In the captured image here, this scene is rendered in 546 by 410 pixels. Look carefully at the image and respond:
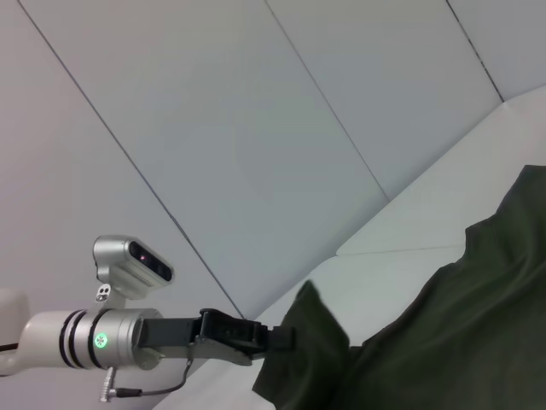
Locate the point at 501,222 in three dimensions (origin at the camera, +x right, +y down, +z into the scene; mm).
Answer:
(273, 18, 638)

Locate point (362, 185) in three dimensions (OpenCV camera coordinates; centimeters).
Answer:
(17.4, -4.5, 106.3)

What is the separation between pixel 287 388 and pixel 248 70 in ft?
2.125

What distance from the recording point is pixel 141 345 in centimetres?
45.7

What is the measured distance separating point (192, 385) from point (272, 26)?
2.190ft

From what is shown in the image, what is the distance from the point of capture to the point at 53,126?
0.843 m

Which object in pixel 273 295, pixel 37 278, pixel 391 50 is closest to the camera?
pixel 37 278

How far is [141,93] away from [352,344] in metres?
0.565

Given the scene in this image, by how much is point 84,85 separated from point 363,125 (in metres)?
0.543

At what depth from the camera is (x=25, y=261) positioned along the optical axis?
0.816m

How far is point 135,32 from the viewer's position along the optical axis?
90.1 centimetres

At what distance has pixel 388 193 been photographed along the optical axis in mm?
1087

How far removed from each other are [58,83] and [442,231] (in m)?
0.648

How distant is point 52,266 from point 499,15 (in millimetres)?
993

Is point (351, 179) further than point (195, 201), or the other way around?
point (351, 179)

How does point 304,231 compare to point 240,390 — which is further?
point 304,231

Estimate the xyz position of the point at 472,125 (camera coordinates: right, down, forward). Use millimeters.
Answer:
(442, -188, 1183)

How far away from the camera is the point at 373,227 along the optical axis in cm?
97.4

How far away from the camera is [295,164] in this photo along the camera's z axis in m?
1.008

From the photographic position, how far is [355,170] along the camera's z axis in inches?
41.69

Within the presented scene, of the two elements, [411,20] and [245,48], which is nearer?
[245,48]

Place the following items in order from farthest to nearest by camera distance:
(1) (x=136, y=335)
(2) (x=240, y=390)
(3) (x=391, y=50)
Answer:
1. (3) (x=391, y=50)
2. (2) (x=240, y=390)
3. (1) (x=136, y=335)

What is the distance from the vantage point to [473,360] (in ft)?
1.452
